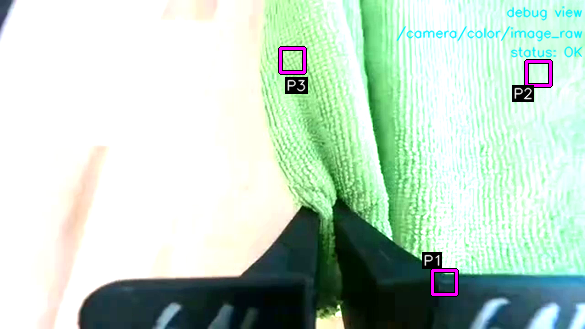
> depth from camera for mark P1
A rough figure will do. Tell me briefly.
It's roughly 35 mm from the lens.
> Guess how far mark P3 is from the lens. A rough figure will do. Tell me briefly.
105 mm from the camera.
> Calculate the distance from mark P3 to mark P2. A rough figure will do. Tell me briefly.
About 98 mm.
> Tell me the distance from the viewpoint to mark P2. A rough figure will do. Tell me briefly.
It's about 115 mm away.
